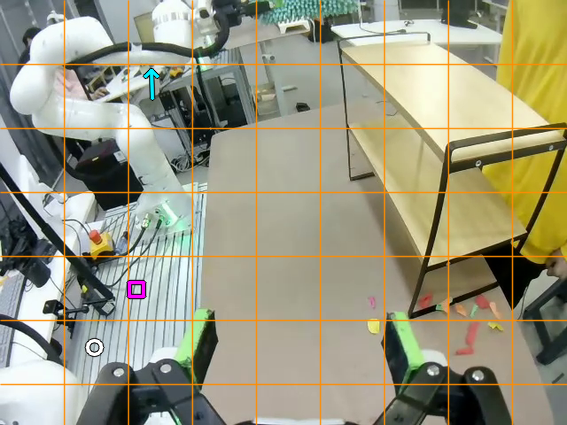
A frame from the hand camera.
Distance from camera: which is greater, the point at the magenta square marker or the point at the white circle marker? point at the magenta square marker
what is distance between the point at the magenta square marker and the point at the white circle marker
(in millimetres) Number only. 215
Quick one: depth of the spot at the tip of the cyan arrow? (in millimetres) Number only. 2104
